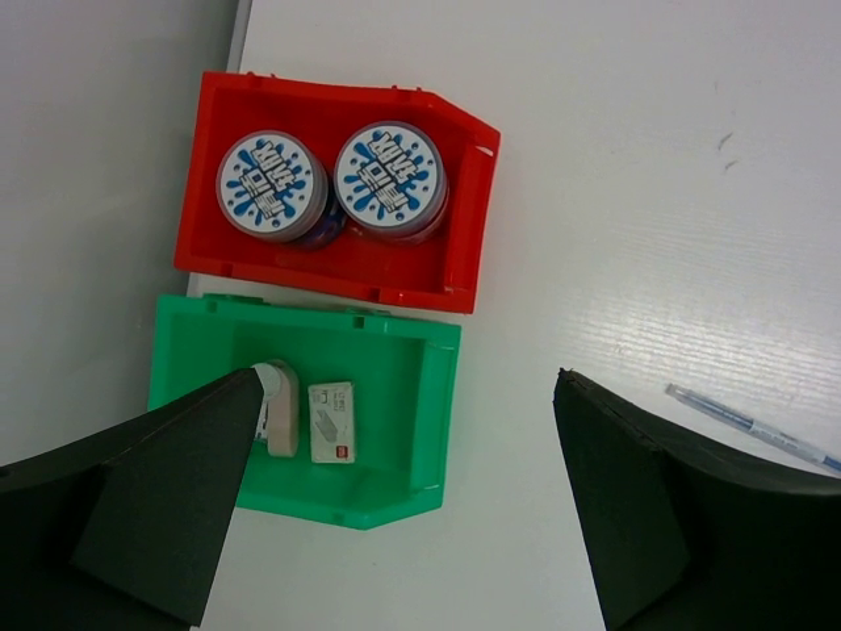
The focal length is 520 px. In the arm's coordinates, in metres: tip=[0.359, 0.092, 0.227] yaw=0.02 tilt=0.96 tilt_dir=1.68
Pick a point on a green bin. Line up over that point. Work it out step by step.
Green bin: at (440, 395)
Spot straight below the gripper: (446, 368)
Gap right in the image ~ -0.004 m
Gap up in the image ~ -0.016 m
Image right, in the arm's axes = (cos(yaw), sin(yaw)) = (cos(0.02), sin(0.02)) = (1.000, 0.020)
Image up, in the arm's axes = (-sin(yaw), cos(yaw)) = (-0.020, 1.000)
Move = gap right * image right + gap up * image up = -0.004 * (1.000, 0.020) + (-0.016) * (-0.020, 1.000) = (-0.004, -0.016) m
Goal = tip + move = (0.359, 0.092) + (-0.004, -0.016) = (0.355, 0.076) m
Length of the move = sqrt((-0.004)**2 + (-0.016)**2) = 0.016 m
Lined up before moving (within 0.02 m)? 0.016 < 0.02, so yes
